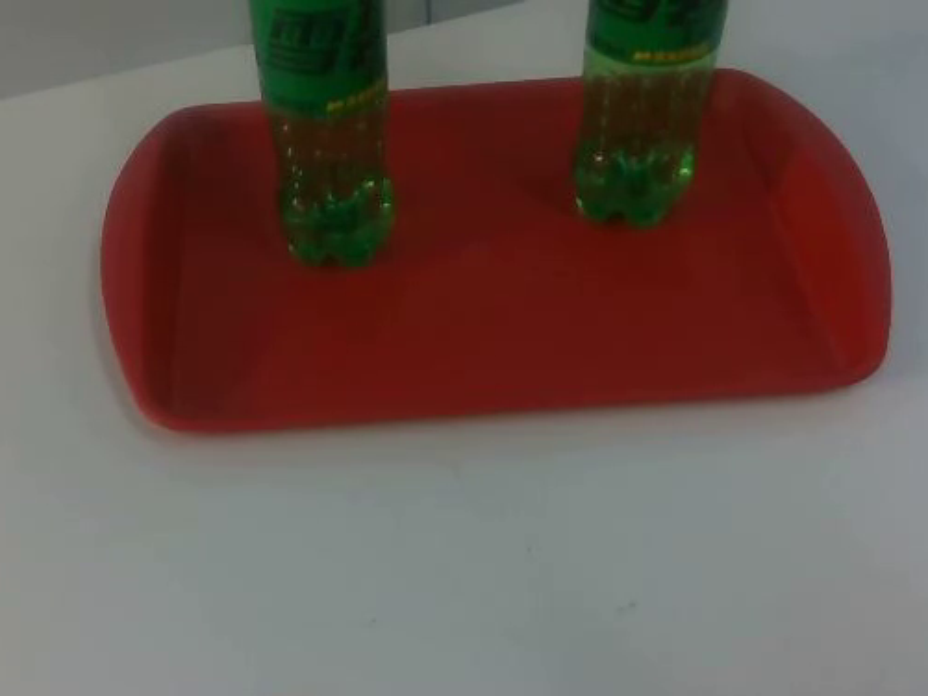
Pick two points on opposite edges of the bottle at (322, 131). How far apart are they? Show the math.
True size ≈ 5.3 cm
Edges: (272, 134), (383, 129)
Size in the image = sqrt((383 - 272)^2 + (134 - 129)^2) = 111 px
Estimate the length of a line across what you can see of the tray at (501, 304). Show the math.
True size ≈ 37.7 cm
Edges: (103, 275), (879, 223)
Size in the image = sqrt((879 - 103)^2 + (275 - 223)^2) = 778 px
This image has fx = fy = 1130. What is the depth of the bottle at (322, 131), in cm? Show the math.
Depth = focal length * true size / size in the image = 1130 * 5.3 / 111 = 54.0 cm
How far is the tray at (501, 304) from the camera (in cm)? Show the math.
Depth = focal length * true size / size in the image = 1130 * 37.7 / 778 = 54.8 cm
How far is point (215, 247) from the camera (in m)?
0.604
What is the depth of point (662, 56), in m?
0.527
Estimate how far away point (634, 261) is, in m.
0.580
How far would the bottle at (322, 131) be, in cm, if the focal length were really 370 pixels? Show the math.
Depth = focal length * true size / size in the image = 370 * 5.3 / 111 = 17.7 cm
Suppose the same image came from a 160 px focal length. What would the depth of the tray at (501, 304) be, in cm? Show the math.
Depth = focal length * true size / size in the image = 160 * 37.7 / 778 = 7.8 cm
